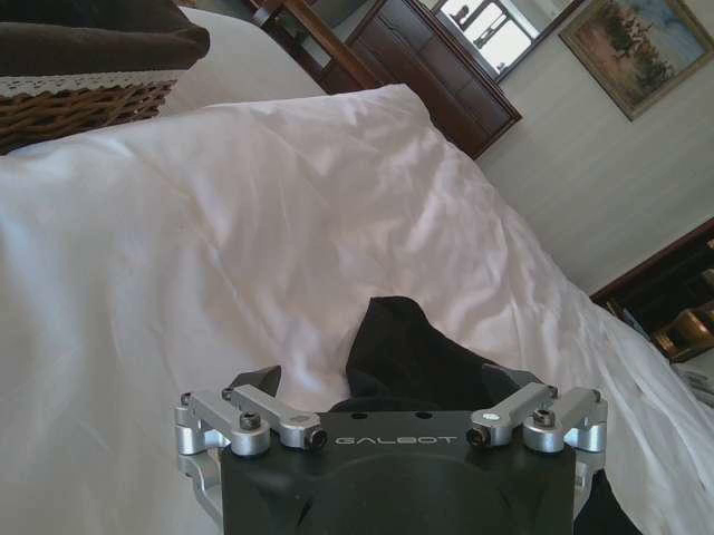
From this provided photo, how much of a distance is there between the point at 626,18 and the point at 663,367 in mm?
2561

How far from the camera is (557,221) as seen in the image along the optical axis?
11.296ft

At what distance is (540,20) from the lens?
290.6 cm

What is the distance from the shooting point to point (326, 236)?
16.20 inches

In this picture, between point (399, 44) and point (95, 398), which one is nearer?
point (95, 398)

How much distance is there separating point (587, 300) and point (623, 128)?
7.013 ft

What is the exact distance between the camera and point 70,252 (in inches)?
7.69

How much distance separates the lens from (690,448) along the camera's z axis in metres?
0.960

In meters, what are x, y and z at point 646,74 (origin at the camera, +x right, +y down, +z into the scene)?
(1.935, -1.337, 2.920)

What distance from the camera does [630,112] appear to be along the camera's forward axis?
3023 mm

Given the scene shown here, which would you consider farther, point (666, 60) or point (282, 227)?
point (666, 60)

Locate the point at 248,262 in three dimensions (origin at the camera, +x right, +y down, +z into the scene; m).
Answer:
(-0.073, -0.007, 0.295)

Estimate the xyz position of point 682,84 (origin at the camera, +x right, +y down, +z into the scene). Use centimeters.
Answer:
(216.3, -126.3, 290.7)

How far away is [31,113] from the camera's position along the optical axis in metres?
0.292

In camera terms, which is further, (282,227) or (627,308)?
(627,308)

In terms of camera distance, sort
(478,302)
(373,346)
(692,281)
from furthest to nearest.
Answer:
(692,281)
(478,302)
(373,346)

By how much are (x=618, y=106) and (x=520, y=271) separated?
2794mm

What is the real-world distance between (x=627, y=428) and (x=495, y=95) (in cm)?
244.0

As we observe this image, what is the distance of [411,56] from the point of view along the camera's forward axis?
275.0 centimetres

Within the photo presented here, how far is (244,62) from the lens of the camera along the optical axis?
3.644 ft

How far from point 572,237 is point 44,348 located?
148.73 inches

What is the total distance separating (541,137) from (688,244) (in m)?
1.321

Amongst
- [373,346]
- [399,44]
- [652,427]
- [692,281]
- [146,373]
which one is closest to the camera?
[146,373]
